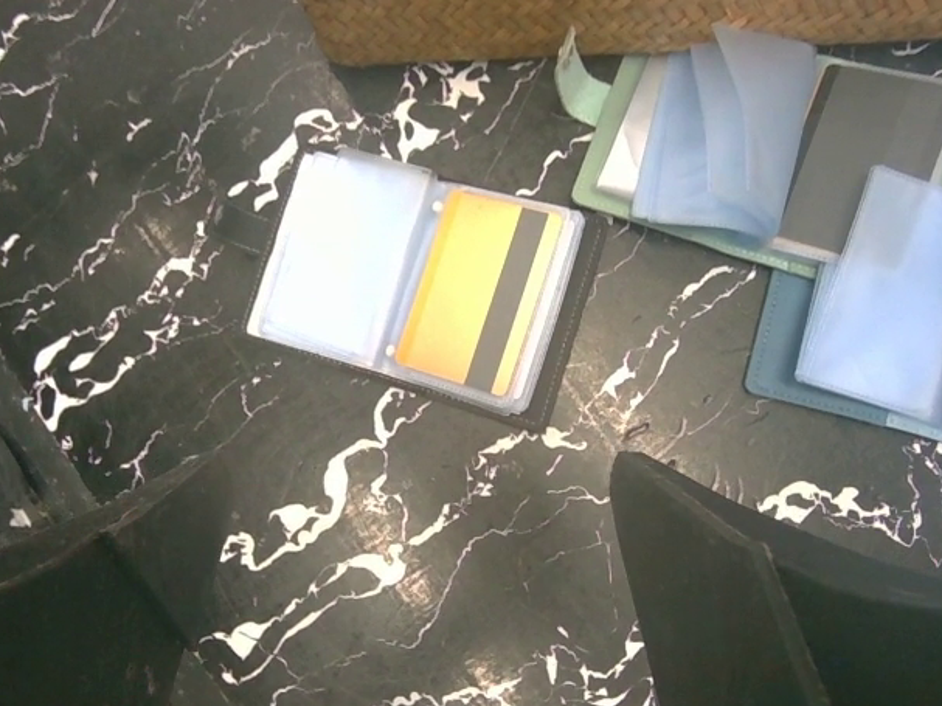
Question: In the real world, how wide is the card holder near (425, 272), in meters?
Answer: 0.098 m

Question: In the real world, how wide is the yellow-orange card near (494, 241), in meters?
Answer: 0.054 m

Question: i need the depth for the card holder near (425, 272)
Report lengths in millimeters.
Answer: 313 mm

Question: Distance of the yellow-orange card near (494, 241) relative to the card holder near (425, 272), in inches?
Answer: 1.4 in

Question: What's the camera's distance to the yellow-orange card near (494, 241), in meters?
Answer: 0.308 m

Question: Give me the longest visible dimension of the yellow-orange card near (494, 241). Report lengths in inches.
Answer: 3.5 in

